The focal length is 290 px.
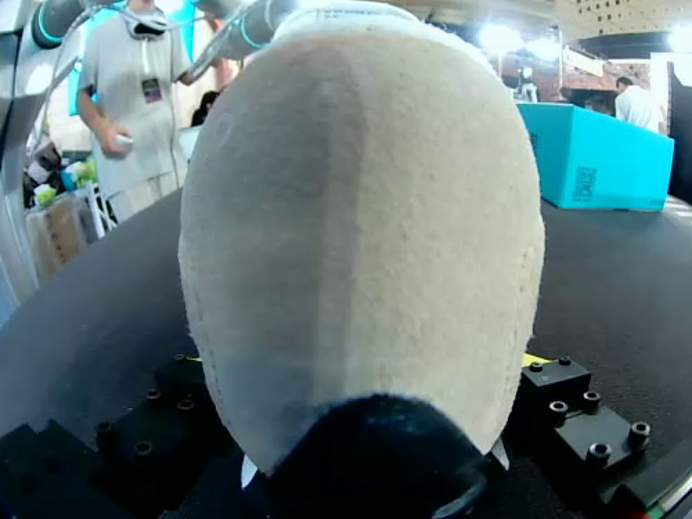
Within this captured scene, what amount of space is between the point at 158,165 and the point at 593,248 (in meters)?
1.185

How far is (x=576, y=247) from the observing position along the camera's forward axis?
21.4 cm

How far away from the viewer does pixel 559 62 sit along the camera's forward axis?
3.109 m

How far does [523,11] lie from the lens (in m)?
3.025

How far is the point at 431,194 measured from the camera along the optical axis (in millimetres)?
41

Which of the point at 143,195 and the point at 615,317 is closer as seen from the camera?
the point at 615,317

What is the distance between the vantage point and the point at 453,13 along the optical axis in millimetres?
3667

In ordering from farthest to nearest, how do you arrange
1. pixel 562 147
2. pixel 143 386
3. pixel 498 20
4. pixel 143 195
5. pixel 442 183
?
1. pixel 498 20
2. pixel 143 195
3. pixel 562 147
4. pixel 143 386
5. pixel 442 183

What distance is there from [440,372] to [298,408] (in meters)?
0.026

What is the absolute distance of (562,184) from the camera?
295 millimetres

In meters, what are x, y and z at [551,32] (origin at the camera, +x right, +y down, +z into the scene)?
(3.522, -3.976, 2.950)

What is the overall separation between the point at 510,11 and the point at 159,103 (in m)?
5.795

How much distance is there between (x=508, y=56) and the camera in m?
3.600

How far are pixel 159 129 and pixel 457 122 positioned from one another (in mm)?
1142

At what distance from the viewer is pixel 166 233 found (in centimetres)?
30.7

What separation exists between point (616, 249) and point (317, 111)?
322mm

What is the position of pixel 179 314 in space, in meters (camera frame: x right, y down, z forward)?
(-0.113, 0.038, 0.172)

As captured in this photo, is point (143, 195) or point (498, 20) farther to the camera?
point (498, 20)

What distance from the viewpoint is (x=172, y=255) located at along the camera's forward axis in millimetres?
252

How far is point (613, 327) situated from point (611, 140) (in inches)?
12.11

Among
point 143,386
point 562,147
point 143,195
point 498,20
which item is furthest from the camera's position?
point 498,20

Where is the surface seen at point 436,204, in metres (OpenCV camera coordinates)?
(0.013, -0.008, 0.041)

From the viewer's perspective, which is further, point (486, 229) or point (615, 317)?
point (615, 317)
